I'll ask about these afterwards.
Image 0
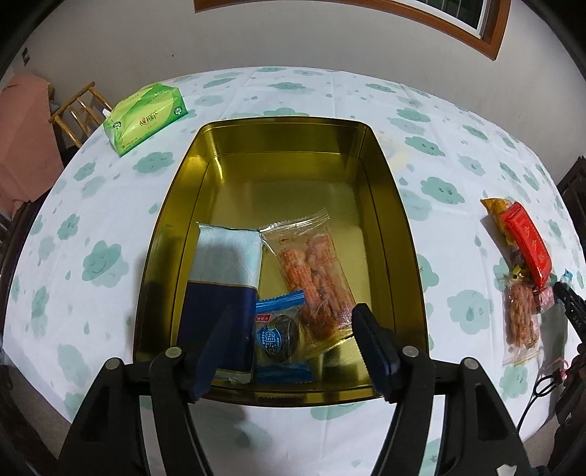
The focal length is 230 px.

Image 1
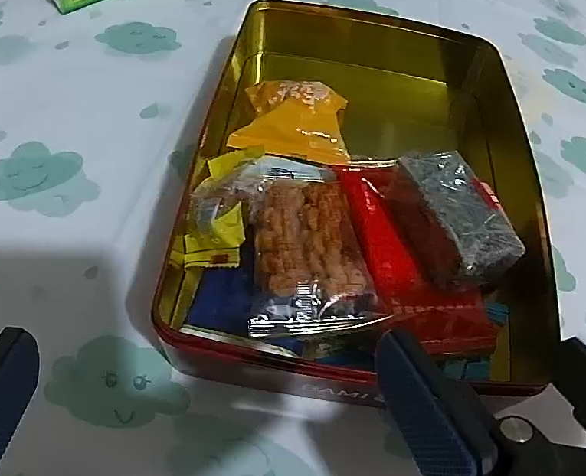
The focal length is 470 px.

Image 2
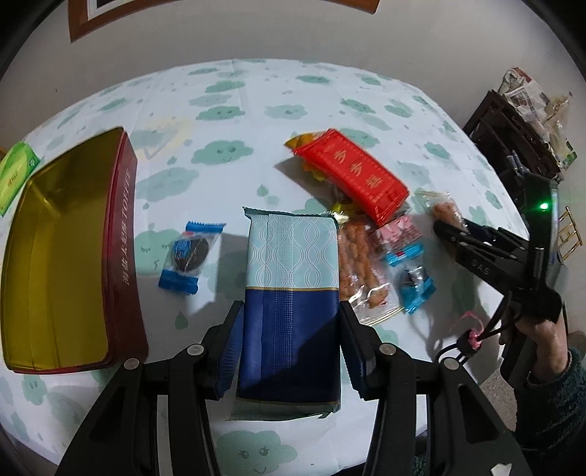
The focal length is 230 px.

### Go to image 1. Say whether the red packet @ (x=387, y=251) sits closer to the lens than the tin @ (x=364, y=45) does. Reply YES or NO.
YES

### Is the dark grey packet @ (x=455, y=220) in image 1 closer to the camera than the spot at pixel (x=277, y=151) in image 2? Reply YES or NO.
YES

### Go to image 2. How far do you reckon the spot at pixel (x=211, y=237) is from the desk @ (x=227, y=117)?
~18.9 centimeters

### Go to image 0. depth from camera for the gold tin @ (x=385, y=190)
~17.5 centimeters

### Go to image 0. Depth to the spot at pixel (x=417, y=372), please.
~6.0 centimeters

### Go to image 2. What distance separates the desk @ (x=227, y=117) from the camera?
~26.1 centimeters

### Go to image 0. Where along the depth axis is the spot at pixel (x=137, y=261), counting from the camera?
~18.1 centimeters

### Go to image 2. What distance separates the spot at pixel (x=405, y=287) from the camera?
~17.8 centimeters

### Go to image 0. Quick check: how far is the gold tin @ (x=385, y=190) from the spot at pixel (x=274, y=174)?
~11.2 centimeters

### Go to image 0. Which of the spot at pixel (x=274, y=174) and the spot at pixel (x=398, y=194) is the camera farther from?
The spot at pixel (x=274, y=174)

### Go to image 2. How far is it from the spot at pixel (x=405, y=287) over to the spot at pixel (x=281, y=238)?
~12.5 centimeters

